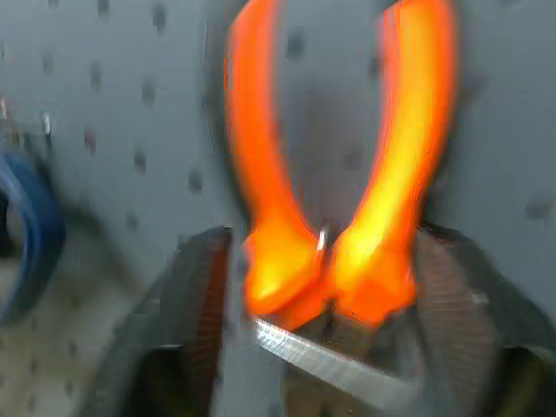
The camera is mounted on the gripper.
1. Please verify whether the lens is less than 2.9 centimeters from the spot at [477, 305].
No
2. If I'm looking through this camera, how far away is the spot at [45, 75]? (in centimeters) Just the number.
15.2
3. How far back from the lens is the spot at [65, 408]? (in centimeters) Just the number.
19.7
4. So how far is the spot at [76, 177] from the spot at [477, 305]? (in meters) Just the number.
0.148
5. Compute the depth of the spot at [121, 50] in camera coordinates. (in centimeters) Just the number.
13.4
